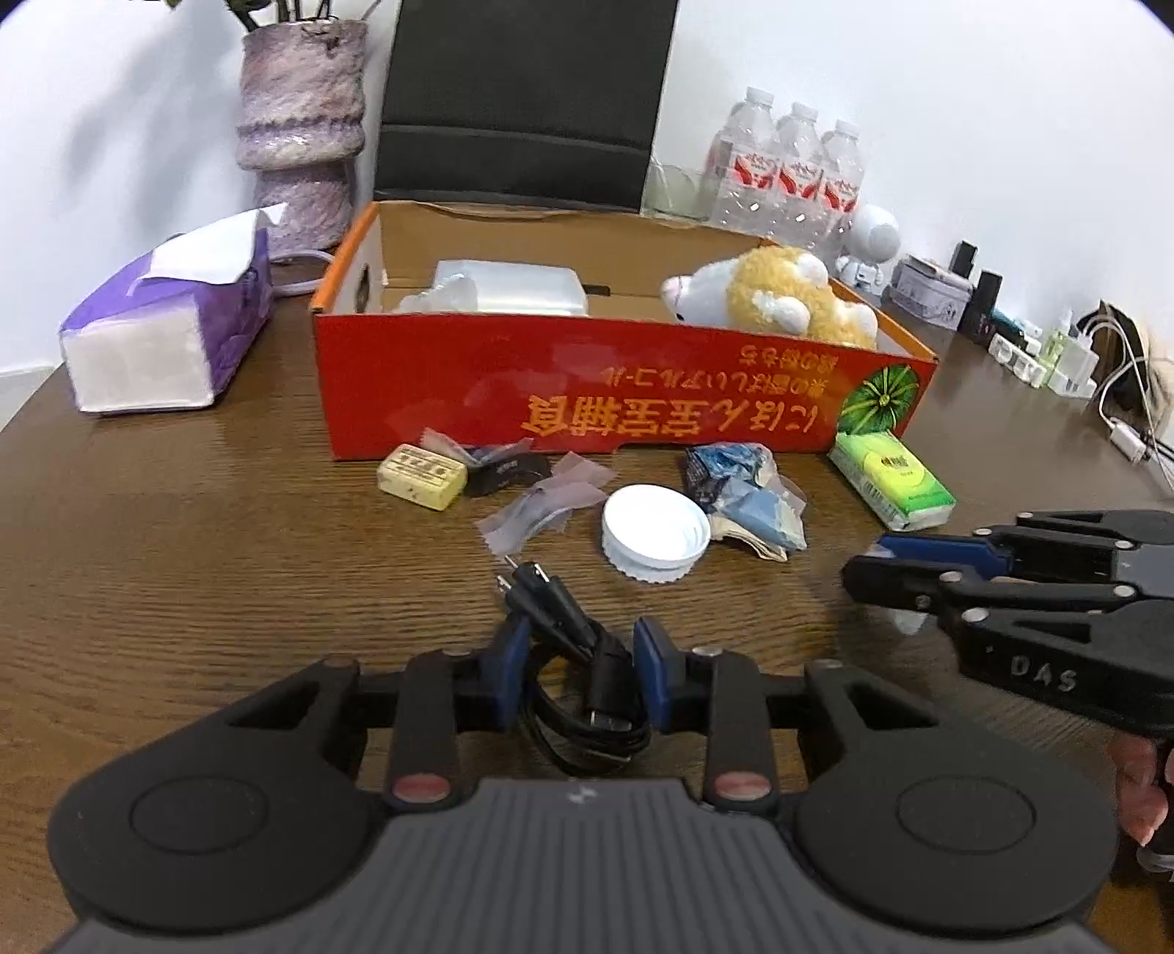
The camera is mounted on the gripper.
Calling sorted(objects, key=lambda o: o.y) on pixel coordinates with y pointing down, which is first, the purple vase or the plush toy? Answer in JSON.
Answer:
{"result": "the purple vase"}
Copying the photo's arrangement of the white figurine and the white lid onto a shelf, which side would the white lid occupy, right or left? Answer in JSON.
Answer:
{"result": "left"}
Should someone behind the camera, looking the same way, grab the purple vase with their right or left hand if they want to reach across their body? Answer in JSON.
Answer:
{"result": "right"}
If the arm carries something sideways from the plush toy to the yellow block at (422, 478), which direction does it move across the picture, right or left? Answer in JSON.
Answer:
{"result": "left"}
